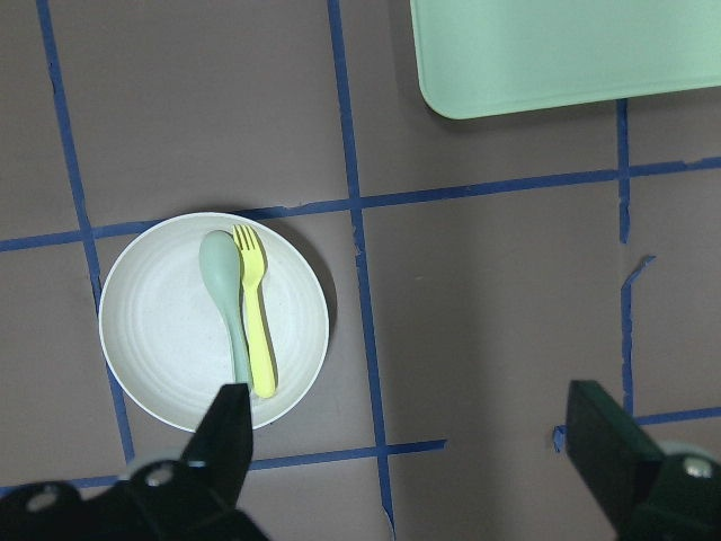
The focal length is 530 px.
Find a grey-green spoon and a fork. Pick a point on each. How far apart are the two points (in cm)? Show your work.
Grey-green spoon: pixel (219, 250), depth ≈ 45.1 cm
Fork: pixel (246, 239), depth ≈ 45.1 cm
Offset in the image plane ≈ 2.5 cm
Depth offset = 45.1 − 45.1 = 0.0 cm
Straight-line distance = √(offset in the image plane² + depth offset²) = √(2.5² + 0.0²) = 2.5 cm
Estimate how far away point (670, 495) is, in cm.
9.2
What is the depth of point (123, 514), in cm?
9.3
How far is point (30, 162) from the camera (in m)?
0.453
